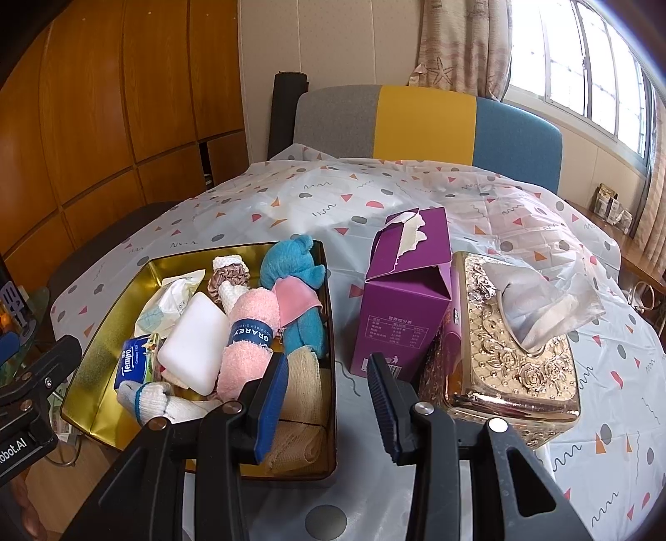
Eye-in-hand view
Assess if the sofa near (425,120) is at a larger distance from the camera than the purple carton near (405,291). yes
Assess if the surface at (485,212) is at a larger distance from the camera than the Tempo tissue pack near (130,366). yes
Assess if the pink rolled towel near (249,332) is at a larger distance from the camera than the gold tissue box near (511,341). yes
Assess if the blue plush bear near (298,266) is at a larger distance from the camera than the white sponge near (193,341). yes
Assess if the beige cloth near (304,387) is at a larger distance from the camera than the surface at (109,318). no
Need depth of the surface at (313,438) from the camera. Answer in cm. 16.3
